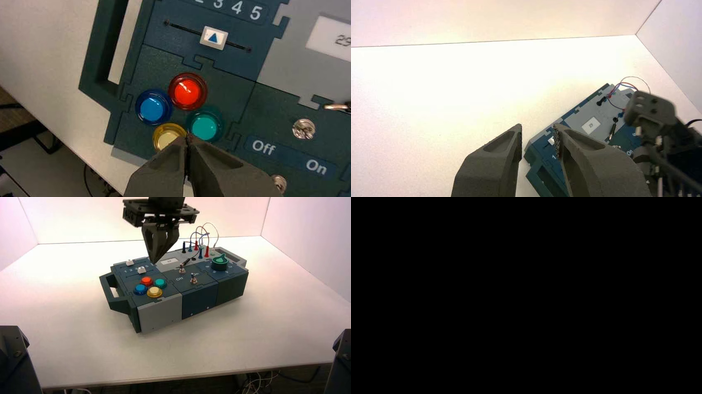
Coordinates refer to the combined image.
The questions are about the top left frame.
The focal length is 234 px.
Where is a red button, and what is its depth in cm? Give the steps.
Pixel: (188, 90)
Edges: (168, 87), (207, 95)
Span in the image = √((207 - 168)² + (95 - 87)²) = 40 px
Real span ≈ 3.3 cm
Distance from the camera = focal length · real span / span in the image = 234 · 3.3 / 40 = 19.3 cm
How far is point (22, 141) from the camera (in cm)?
51.9
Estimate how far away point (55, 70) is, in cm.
30.9
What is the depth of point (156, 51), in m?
0.198
